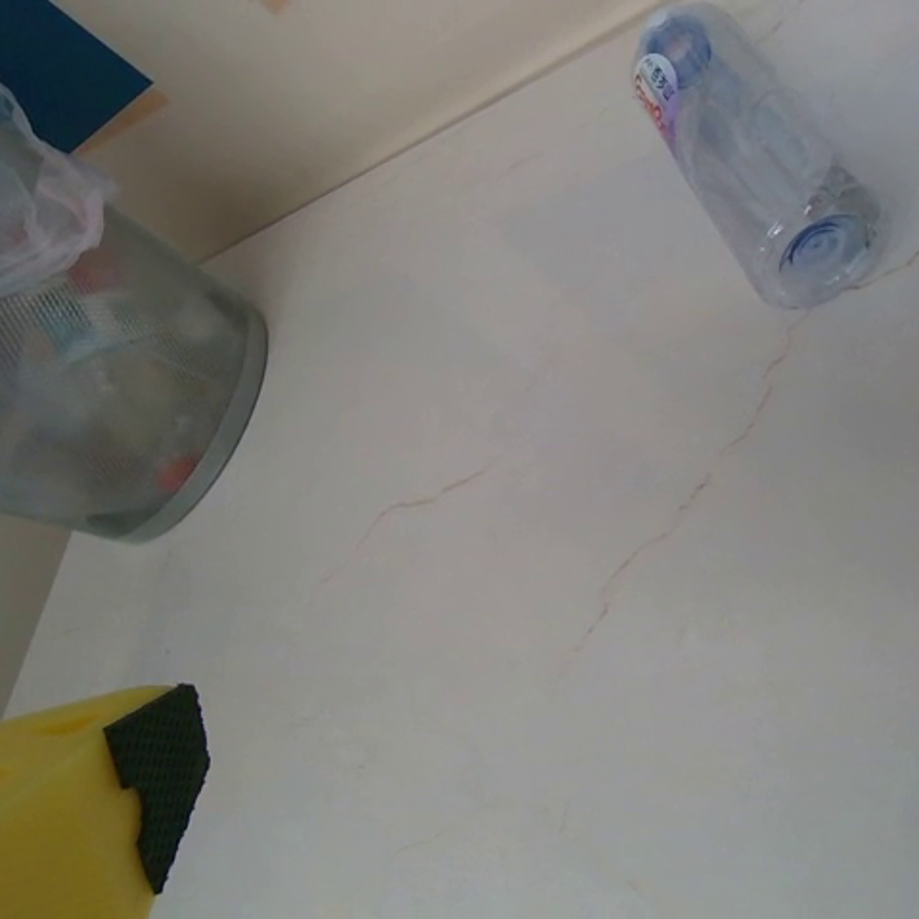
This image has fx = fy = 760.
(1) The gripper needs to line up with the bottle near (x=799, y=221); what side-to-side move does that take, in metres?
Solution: right by 0.082
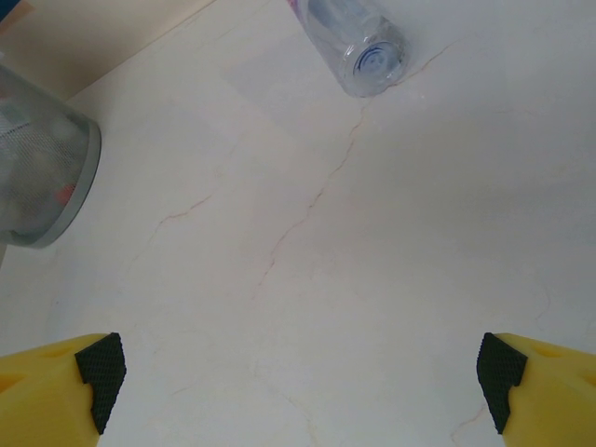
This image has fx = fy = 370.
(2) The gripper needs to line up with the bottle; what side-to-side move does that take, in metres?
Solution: right by 0.039
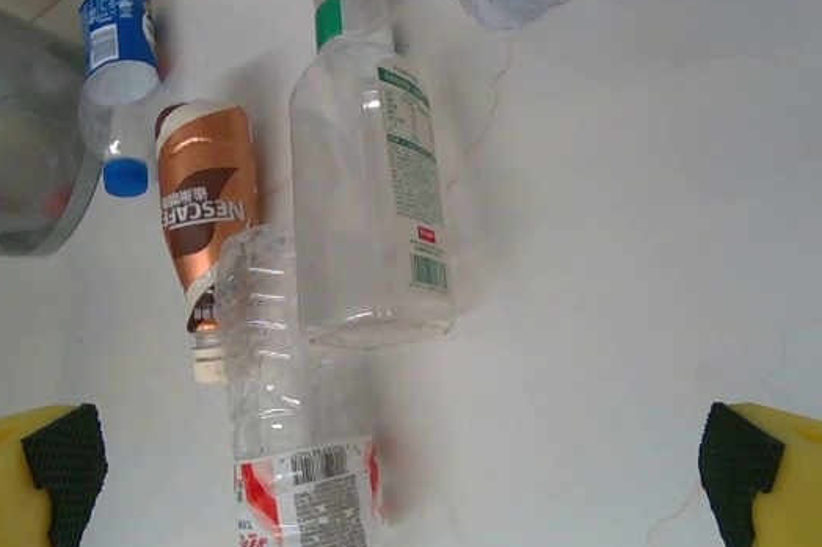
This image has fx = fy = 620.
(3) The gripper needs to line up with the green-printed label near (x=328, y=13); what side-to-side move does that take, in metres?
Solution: left by 0.037
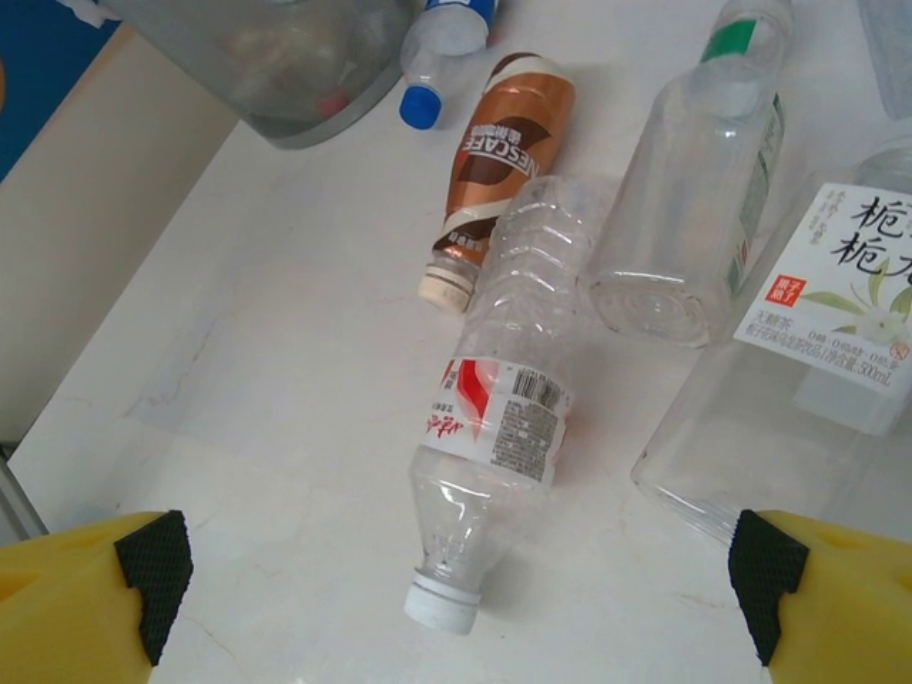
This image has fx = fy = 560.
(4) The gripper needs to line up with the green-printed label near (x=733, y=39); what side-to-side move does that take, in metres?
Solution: right by 0.143
